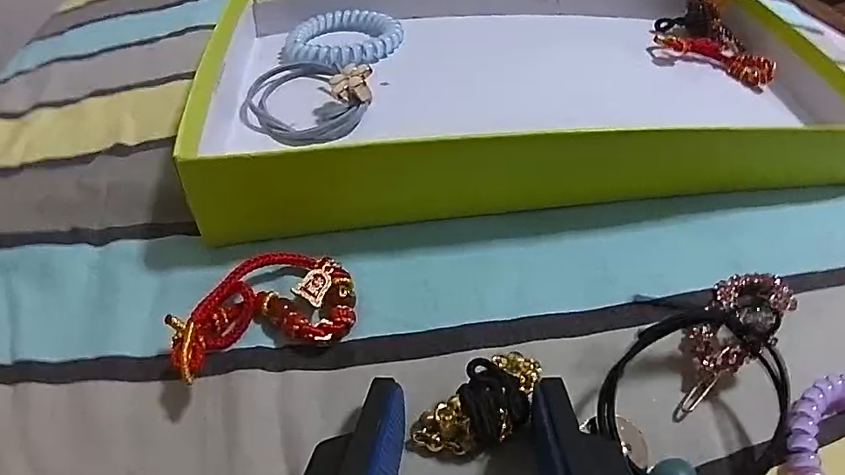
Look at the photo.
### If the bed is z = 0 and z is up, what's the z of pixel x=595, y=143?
~3.0 centimetres

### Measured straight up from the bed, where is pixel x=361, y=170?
~2.6 centimetres

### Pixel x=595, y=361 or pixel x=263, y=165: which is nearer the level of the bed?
pixel x=595, y=361

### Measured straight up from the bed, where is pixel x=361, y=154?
~3.2 centimetres

